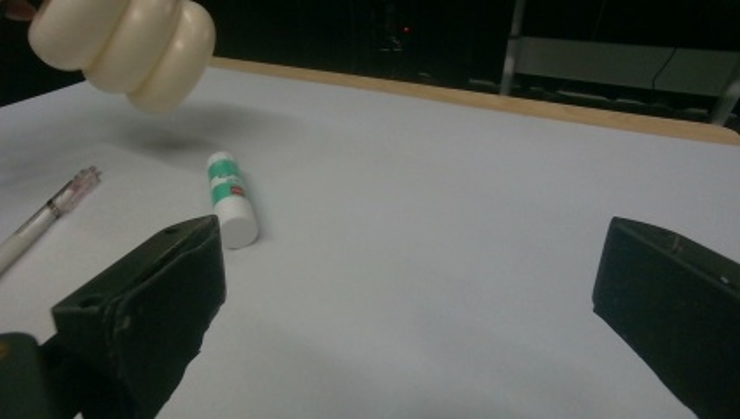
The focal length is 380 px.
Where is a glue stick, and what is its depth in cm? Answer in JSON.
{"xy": [232, 206], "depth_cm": 24.7}
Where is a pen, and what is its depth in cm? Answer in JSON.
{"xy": [63, 203], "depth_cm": 28.9}
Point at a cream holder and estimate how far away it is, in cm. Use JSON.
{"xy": [137, 42], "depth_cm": 26.8}
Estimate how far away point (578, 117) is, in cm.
42.5
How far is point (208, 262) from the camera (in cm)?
7.7
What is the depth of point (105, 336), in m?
0.053
